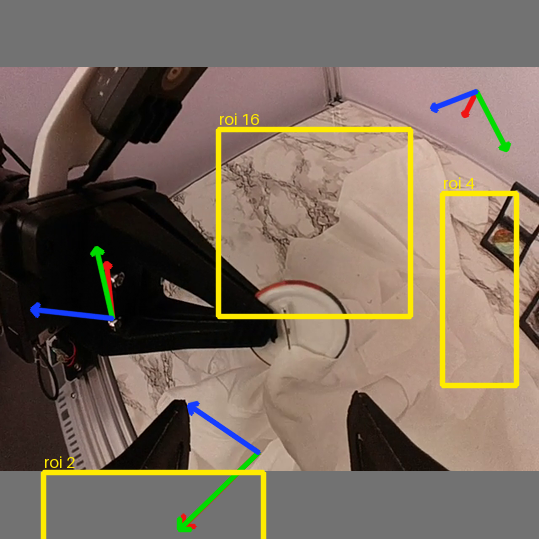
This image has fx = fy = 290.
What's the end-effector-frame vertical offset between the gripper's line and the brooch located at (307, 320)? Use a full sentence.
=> In tool coordinates, the vertical delta from the gripper's pointing axis to the brooch located at (307, 320) is 0.9 inches up.
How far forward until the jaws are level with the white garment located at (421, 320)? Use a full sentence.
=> Only counting the approach direction, the white garment located at (421, 320) is forward of the fingertip plane by 6.2 inches.
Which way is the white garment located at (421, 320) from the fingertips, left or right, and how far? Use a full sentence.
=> The left/right displacement of the white garment located at (421, 320) relative to the tool tip is 6.6 inches right.
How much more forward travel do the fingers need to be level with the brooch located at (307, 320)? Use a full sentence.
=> The brooch located at (307, 320) lies ahead of the gripper tips, along the gripper axis, by 1.1 inches.
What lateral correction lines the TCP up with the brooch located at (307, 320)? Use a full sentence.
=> To line the gripper up with the brooch located at (307, 320), it needs to move 0.6 inches right.
